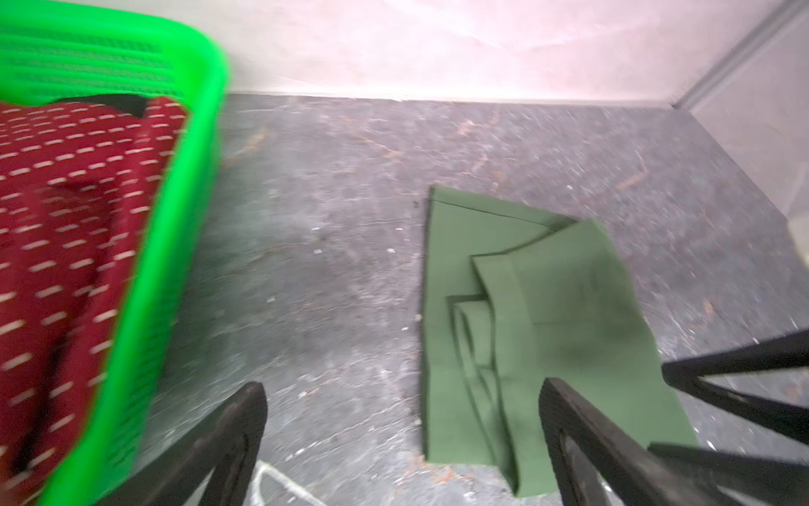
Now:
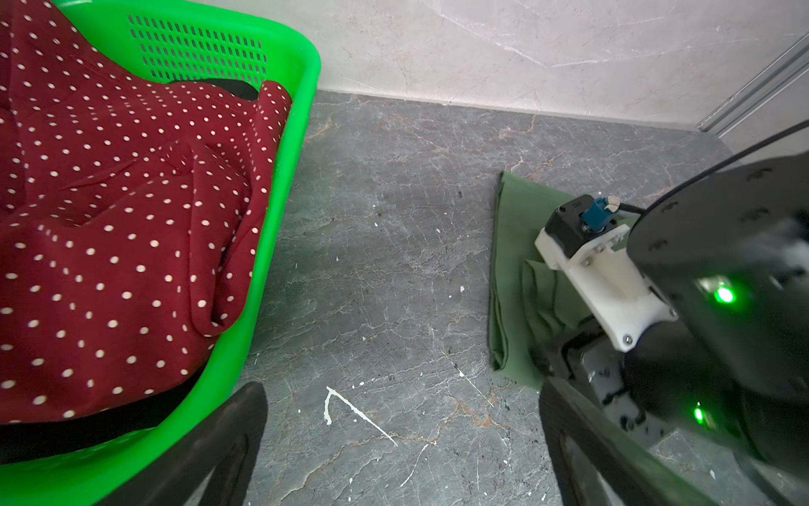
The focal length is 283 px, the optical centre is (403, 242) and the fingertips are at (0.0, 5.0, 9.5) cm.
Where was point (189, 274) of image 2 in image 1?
out of view
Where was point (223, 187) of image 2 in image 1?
[61, 260]
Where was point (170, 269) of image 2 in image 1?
out of view
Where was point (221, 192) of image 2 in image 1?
[56, 268]
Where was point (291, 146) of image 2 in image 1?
[180, 181]
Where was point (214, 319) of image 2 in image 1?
[22, 469]
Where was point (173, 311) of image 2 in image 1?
out of view
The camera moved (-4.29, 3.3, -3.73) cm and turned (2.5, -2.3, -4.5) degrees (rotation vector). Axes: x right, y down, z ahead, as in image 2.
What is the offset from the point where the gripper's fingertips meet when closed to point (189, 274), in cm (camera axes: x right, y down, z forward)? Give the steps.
Same point in image 1: out of view, so can't triangulate
Estimated depth ~ 13.9 cm
Right of the camera = (x - centre x) * depth / focal length = (189 - 403) * 13.9 / 283 = -10.5 cm
Down from the camera = (y - centre y) * depth / focal length = (274 - 242) * 13.9 / 283 = 1.6 cm
From the fingertips = (right, down, depth) - fingertips = (-10.5, 1.6, 13.9) - (0.0, 5.0, 9.5) = (-10.5, -3.4, 4.4) cm
If I closed now, would that point be between the fingertips? no
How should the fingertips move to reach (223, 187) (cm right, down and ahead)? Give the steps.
Same point in image 1: (61, 260)
Lens distortion: small
Corrected for the turn = (61, 260) rotated by (-2.5, 2.3, 4.5) degrees = (86, 246)
Disparity in x = 86 - 223 = -137 px
Pixels from centre = 86 - 403 = -317 px
Depth = (focal length * move right - pixels from centre * move ahead) / disparity = (283 * (-4.29) - (-317) * (-3.73)) / (-137) = (-1214.07 - 1182.41) / (-137) = -2396.48 / (-137) = 17.5 cm
Right of the camera ~ -11.2 cm
Down from the camera ~ -3.1 cm
From the fingertips = (right, down, depth) - fingertips = (-11.2, -3.1, 17.5) - (0.0, 5.0, 9.5) = (-11.2, -8.1, 8.0) cm
If I closed now, would that point be between the fingertips? no
